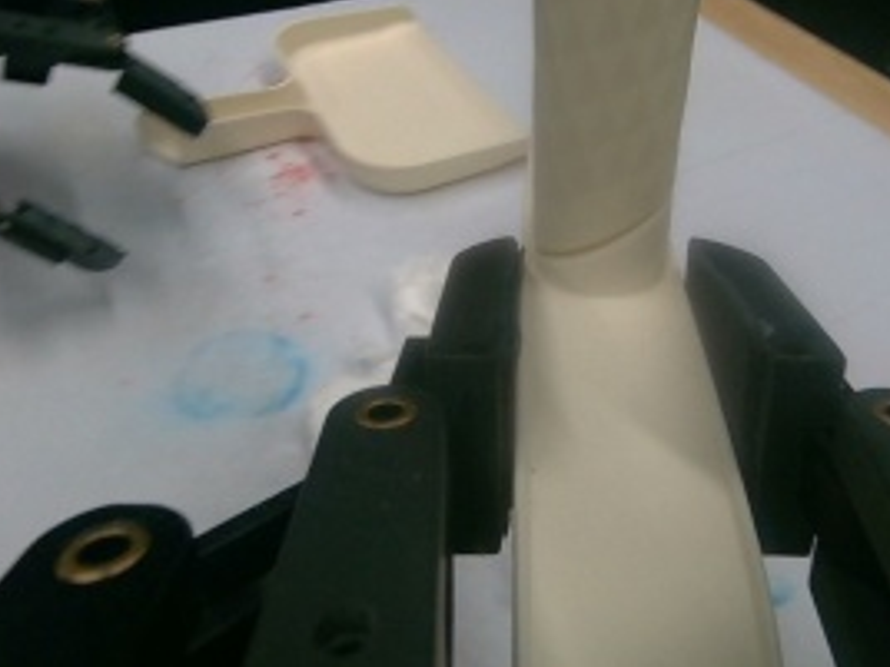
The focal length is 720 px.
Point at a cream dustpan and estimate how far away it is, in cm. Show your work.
Location: (376, 94)
Edge pixels: (145, 136), (480, 88)
Apparent span = √((480 - 145)² + (136 - 88)²) = 338 px
Actual span ≈ 18.5 cm
Distance = focal length × actual span / apparent span = 720 × 18.5 / 338 = 39.4 cm
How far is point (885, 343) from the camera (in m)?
0.320
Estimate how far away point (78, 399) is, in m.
0.267
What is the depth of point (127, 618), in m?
0.051
